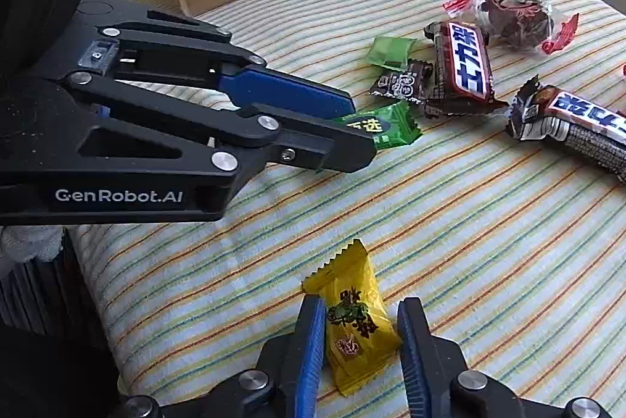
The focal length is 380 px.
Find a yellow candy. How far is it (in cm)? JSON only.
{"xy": [354, 322], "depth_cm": 11.3}
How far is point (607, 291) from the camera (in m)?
0.13
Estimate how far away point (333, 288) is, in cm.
12.1
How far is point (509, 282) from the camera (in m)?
0.13
